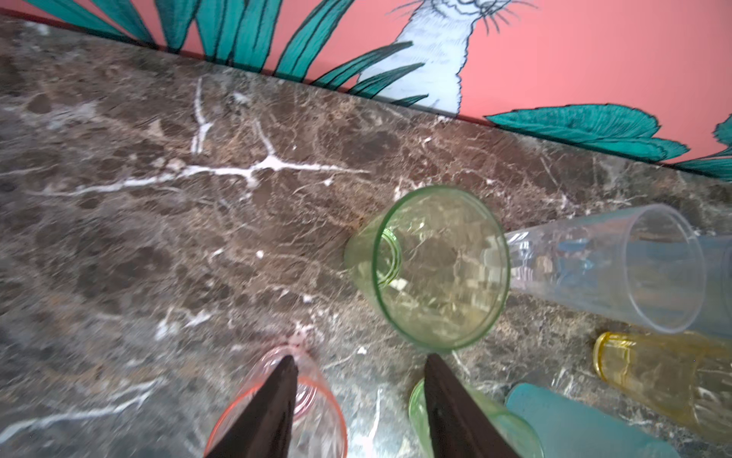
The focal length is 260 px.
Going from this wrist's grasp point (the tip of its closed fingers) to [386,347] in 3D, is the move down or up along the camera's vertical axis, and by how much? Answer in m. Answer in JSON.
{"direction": "down", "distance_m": 0.072}

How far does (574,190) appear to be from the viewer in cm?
35.3

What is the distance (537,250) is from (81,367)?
0.40 meters

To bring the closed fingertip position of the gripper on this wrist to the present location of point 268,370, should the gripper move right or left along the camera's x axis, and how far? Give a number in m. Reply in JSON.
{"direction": "left", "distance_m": 0.079}

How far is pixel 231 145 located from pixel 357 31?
0.15 m

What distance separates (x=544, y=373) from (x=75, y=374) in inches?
18.45

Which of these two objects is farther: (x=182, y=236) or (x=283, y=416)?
(x=182, y=236)

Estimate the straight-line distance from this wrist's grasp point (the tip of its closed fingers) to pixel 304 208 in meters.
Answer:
0.19

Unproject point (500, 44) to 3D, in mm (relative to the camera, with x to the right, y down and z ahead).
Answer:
(128, -148, 230)

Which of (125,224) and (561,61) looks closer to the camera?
(125,224)

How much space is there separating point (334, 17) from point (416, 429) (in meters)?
0.36

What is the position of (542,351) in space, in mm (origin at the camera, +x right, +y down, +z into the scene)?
(226, 149, 315)

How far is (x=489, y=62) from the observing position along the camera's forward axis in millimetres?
250

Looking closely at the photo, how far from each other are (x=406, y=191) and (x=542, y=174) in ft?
0.65

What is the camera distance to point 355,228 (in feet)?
0.89

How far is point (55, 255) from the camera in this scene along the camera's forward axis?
210 millimetres

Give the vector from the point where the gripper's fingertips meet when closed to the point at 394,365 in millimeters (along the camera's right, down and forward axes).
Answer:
(38, 89, 174)

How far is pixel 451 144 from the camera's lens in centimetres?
31.1

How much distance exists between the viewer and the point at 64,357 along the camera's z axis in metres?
0.20

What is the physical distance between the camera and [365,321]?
0.27 metres

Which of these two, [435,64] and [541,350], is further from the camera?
[541,350]

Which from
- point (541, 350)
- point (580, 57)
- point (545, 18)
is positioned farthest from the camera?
point (541, 350)

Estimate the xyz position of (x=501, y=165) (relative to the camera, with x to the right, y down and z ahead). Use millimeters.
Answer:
(181, -66, 326)

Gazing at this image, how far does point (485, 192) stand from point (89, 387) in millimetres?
421

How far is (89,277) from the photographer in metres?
0.21

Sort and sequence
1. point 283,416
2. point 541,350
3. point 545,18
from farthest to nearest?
1. point 541,350
2. point 545,18
3. point 283,416

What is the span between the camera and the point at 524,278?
25.9cm
